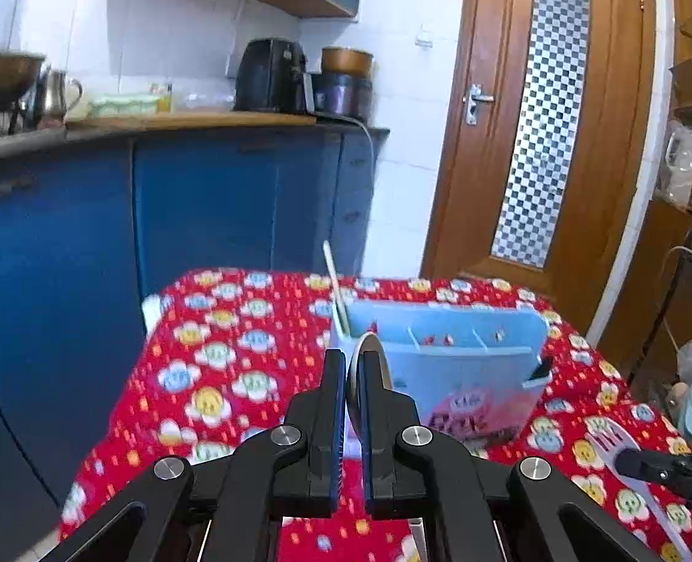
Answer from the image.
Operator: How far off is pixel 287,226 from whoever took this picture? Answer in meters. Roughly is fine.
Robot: ~1.15m.
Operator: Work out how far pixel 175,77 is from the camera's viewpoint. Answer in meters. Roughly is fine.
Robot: ~1.08m.
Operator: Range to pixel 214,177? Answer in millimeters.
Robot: ~790mm.
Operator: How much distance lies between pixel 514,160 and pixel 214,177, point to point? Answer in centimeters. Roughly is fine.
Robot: ~120cm.
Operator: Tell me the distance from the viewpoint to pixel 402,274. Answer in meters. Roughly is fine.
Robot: ~1.81m.
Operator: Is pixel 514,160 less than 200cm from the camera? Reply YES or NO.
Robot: YES.
